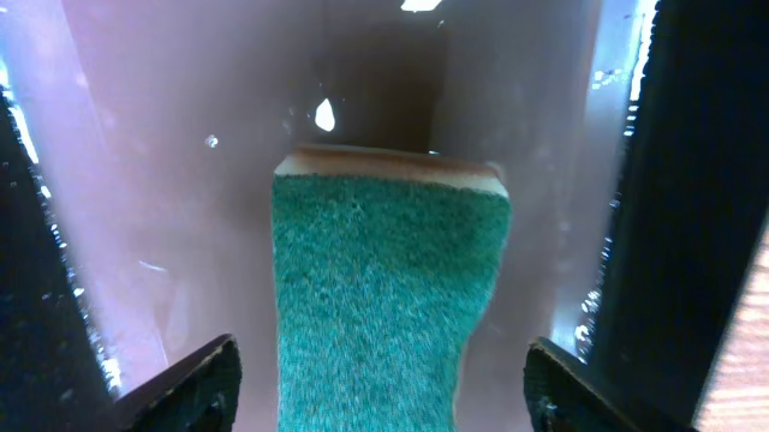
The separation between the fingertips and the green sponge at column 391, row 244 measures 0.03 metres.
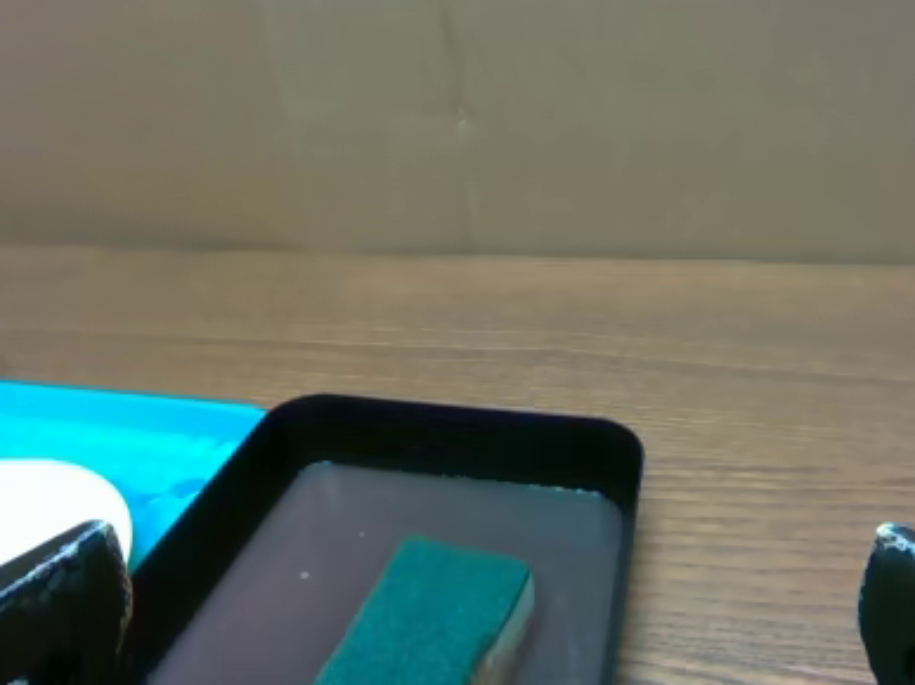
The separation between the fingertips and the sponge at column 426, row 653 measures 0.20 metres.
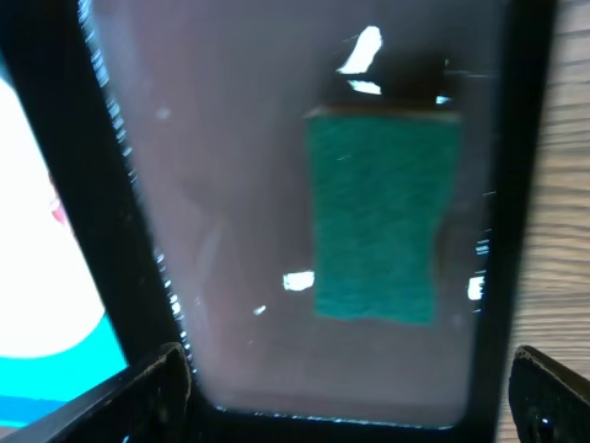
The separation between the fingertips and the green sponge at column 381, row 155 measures 0.11 metres.
